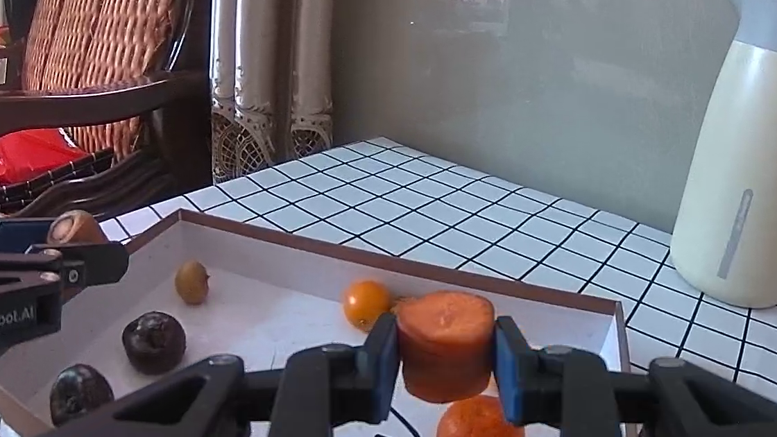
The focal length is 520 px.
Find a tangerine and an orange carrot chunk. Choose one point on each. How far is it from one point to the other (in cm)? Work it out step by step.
Tangerine: at (481, 431), depth ≈ 22.8 cm
Orange carrot chunk: at (446, 344), depth ≈ 12.7 cm
Difference across the image ≈ 7.3 cm
Depth difference = 22.8 - 12.7 = 10.1 cm
Total distance = √(difference across the image² + depth difference²) = √(7.3² + 10.1²) = 12.5 cm
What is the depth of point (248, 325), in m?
0.33
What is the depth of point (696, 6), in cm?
46.8
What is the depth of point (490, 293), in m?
0.34
